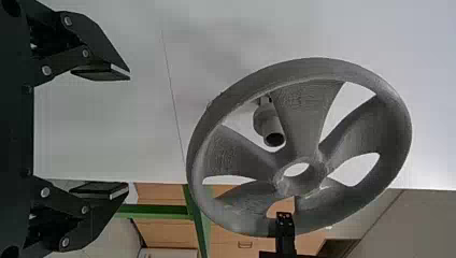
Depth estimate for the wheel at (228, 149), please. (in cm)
About 30.4 centimeters.
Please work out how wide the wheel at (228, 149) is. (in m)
About 0.264 meters.
